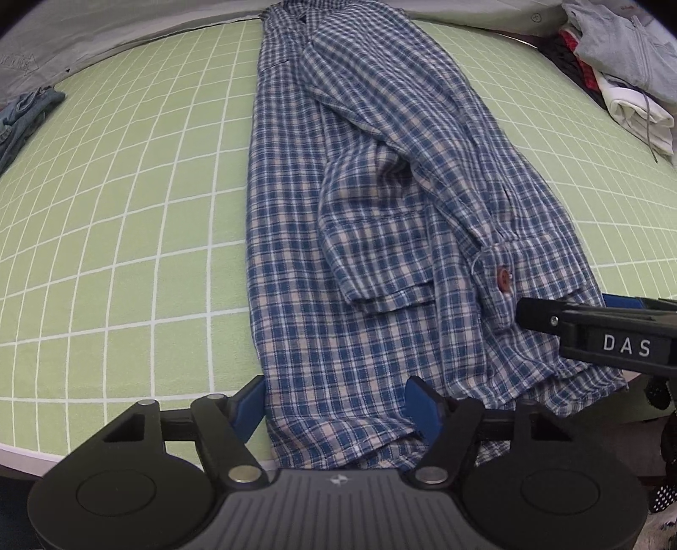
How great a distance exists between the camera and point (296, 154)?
198 millimetres

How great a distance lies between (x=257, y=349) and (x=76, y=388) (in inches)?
5.04

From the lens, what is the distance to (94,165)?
21.2 cm

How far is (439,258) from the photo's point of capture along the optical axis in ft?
0.524

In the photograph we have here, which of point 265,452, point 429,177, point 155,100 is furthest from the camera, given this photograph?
point 155,100

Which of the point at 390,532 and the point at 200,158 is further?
the point at 200,158

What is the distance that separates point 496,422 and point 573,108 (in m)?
0.536

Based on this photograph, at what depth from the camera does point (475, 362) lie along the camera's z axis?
0.151 meters

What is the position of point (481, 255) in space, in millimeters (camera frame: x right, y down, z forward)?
(76, -27, 153)

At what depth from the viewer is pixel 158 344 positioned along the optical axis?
15.6 centimetres

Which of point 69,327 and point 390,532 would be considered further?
point 69,327

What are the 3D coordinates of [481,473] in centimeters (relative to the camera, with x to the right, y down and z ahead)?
(3.1, 3.6, 5.6)

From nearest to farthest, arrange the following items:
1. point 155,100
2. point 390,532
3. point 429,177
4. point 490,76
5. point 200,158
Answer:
point 390,532 < point 429,177 < point 200,158 < point 155,100 < point 490,76

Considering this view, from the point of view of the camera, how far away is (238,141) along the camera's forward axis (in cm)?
21.8

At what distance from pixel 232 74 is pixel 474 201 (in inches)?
11.91

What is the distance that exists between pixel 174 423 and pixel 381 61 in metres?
0.275

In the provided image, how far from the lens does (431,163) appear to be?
161 millimetres

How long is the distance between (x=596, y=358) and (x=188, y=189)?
26.4 centimetres

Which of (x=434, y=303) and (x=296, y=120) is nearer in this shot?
(x=434, y=303)

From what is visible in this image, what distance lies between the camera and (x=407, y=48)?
0.205 metres

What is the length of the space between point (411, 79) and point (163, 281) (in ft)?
0.760

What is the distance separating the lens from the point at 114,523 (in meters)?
0.036

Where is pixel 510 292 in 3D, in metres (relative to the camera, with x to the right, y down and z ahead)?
(0.094, -0.008, 0.154)
